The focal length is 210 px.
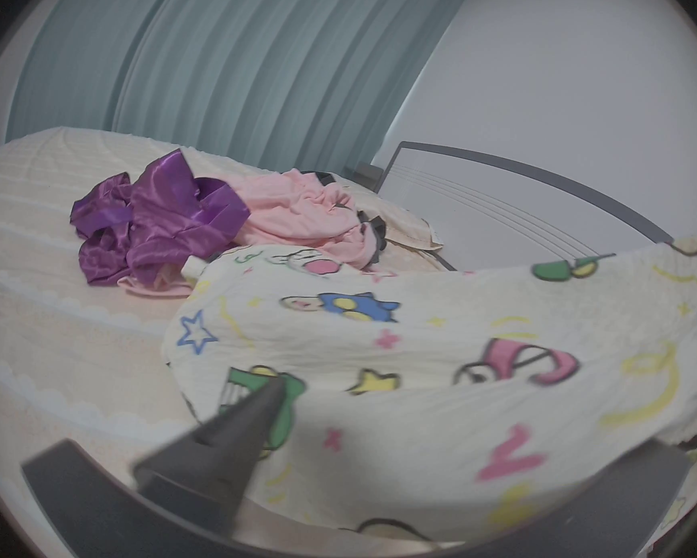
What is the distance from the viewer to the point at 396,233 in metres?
0.67

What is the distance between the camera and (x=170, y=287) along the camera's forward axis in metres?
0.15

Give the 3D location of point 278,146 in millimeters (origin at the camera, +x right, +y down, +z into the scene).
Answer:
(-433, -810, 1105)

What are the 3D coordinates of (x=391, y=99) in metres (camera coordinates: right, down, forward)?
(0.292, -1.246, 1.140)

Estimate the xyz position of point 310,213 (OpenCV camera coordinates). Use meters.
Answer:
(-0.056, -0.097, 0.298)

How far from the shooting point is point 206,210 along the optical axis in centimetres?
18.7

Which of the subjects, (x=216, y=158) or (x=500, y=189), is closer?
(x=500, y=189)

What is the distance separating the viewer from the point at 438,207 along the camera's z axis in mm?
770

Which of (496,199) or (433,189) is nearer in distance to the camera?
(496,199)

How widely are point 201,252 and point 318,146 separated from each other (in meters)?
1.37

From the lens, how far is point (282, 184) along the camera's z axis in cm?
31.6

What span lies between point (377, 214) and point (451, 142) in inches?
23.24

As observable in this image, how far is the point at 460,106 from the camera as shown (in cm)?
73.9

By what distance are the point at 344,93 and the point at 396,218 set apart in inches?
42.03

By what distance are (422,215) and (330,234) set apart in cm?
66.7

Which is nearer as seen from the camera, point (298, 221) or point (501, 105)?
point (298, 221)

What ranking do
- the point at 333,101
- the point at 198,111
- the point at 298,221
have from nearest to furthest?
1. the point at 298,221
2. the point at 198,111
3. the point at 333,101

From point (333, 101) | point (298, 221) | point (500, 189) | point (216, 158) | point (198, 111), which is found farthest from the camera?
point (333, 101)

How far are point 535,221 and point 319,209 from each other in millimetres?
591

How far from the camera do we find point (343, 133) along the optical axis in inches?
48.93

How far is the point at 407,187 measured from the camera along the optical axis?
0.95m

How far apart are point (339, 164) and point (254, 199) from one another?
1338 millimetres

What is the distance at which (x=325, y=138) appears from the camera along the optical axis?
121.2 centimetres
